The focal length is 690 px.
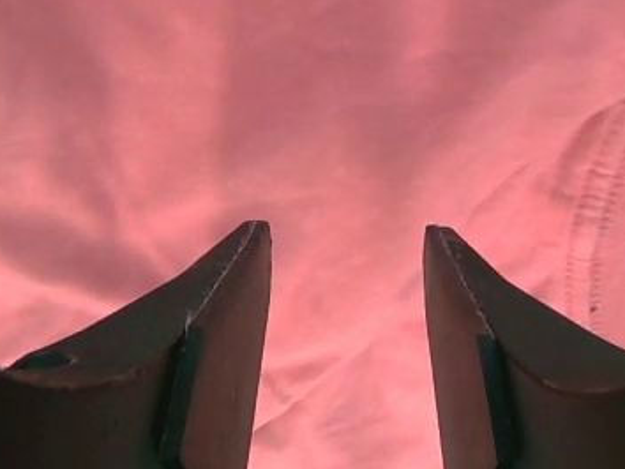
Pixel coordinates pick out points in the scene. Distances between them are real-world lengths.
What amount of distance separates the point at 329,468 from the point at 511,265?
10.7cm

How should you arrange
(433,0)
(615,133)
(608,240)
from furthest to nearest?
(608,240) > (615,133) > (433,0)

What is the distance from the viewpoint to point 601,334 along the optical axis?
0.732 ft

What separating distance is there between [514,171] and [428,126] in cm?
2.8

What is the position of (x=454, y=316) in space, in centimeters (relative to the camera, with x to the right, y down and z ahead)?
(2.2, 1.2, 10.5)

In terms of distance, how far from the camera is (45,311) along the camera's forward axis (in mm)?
231

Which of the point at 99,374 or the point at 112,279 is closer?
the point at 99,374

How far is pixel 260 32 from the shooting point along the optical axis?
0.563 ft

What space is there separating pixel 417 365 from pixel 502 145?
0.09 m

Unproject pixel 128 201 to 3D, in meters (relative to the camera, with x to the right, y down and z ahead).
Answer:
(-0.054, -0.010, 0.206)

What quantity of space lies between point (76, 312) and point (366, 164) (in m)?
0.11

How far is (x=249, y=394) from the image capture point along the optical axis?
12.7cm

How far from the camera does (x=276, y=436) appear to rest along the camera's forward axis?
10.02 inches

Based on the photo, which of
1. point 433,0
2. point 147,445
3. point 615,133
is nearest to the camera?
point 147,445

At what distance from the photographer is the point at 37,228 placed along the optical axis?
0.20 meters

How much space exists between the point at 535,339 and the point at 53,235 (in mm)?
155

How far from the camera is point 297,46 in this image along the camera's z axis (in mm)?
173

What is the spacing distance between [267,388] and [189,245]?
0.06 metres

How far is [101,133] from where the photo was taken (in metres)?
0.20

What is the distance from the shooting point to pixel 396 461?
26.0 cm

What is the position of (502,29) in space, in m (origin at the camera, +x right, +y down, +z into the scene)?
(0.046, -0.050, 0.161)

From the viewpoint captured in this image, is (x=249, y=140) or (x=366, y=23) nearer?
(x=366, y=23)
